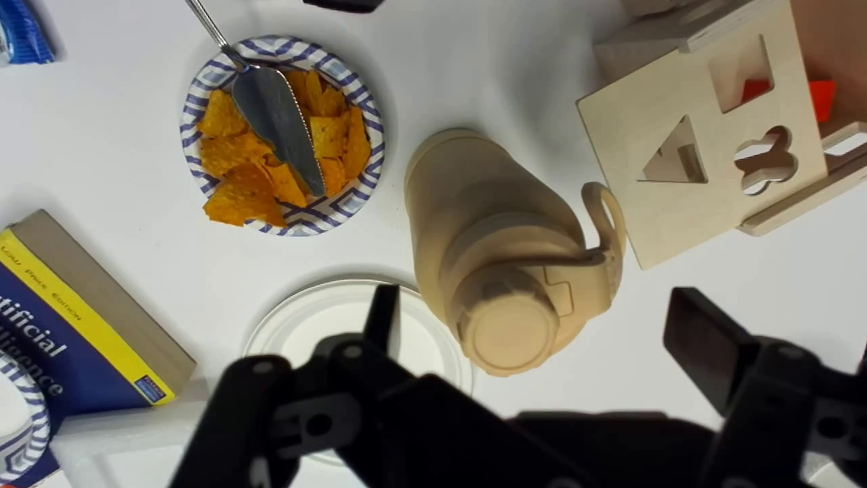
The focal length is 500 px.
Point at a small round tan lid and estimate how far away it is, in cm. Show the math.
Location: (504, 314)
Edges: (484, 269), (524, 370)
Span in the image = sqrt((524 - 484)^2 + (370 - 269)^2) = 109 px
Physical span ≈ 4.4 cm
Depth = focal length * physical span / span in the image = 500 * 4.4 / 109 = 20.2 cm
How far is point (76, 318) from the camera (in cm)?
40.6
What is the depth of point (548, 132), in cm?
43.2
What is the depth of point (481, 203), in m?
0.239
